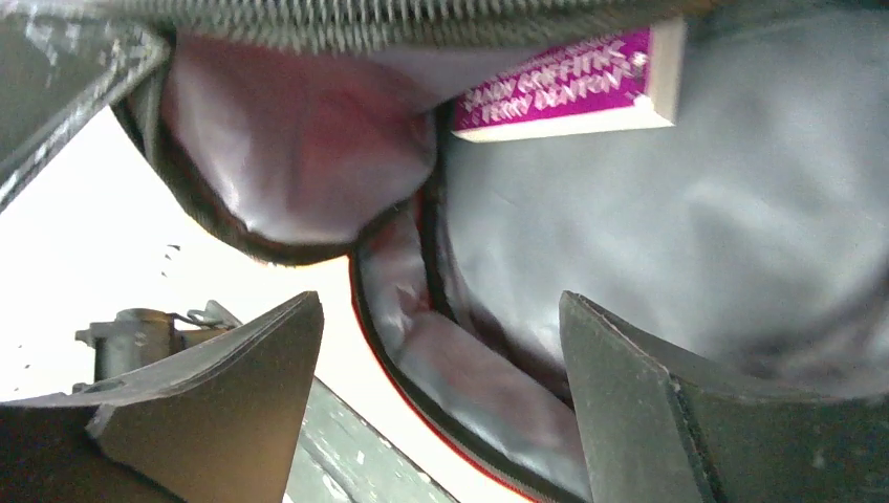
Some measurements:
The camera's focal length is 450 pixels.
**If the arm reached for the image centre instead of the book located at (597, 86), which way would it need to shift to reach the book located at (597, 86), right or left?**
right

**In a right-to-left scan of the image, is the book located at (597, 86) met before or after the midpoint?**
before

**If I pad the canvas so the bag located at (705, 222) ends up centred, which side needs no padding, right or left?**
left

